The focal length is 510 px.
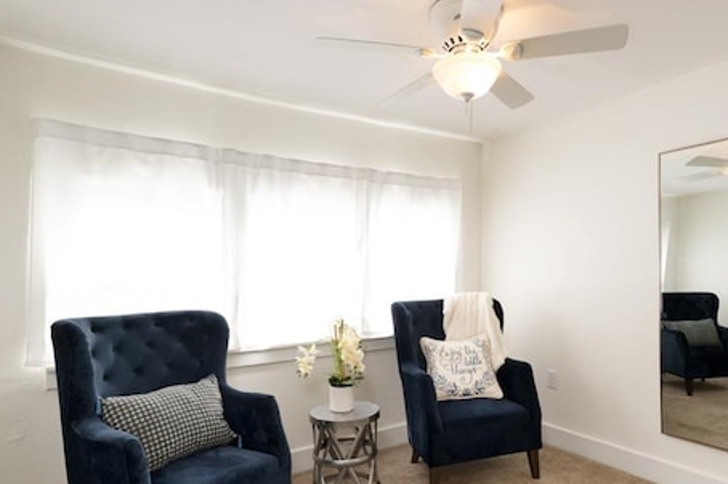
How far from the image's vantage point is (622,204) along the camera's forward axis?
10.1 feet

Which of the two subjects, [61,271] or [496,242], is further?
[496,242]

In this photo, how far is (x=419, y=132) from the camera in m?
3.94

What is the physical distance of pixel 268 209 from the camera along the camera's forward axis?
3280mm

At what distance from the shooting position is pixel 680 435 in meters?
2.66

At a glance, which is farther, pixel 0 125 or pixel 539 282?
pixel 539 282

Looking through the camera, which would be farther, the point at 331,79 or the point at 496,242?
the point at 496,242

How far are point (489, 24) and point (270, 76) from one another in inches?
60.5

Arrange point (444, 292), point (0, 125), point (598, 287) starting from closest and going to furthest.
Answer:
1. point (0, 125)
2. point (598, 287)
3. point (444, 292)

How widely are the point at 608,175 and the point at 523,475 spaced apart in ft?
6.45

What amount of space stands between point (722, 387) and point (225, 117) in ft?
10.5

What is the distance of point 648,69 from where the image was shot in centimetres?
269

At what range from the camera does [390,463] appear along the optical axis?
10.7 ft

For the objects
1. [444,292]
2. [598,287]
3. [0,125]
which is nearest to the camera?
[0,125]

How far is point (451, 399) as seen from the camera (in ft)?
9.93

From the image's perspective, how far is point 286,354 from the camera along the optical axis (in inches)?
128

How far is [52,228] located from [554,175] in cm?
304

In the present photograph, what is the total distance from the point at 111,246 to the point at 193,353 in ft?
2.34

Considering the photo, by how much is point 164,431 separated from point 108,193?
1313mm

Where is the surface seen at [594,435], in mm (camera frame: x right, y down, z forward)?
(1529, 1284, 3173)

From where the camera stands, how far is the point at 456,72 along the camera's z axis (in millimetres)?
1874

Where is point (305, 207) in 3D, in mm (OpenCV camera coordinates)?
(-369, -218, 3406)

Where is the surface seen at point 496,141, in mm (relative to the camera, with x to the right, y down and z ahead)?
(1090, -815, 4134)
